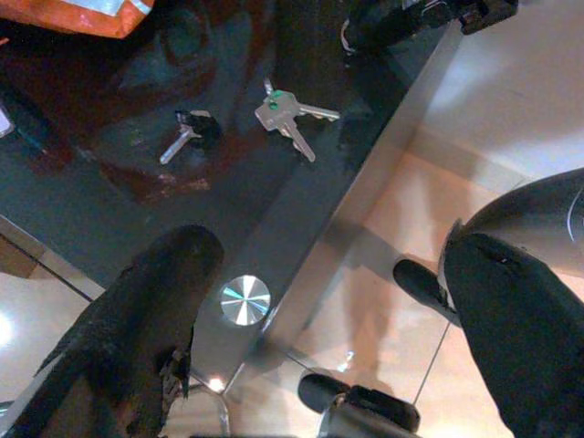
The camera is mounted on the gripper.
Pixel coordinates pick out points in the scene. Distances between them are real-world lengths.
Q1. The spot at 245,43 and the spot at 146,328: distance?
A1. Looks like 265 millimetres.

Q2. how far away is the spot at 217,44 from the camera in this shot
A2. 281 millimetres from the camera.

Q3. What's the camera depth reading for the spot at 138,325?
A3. I'd estimate 63 millimetres.

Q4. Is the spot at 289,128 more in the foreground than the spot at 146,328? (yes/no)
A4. no

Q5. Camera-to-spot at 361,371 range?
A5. It's 689 millimetres away.

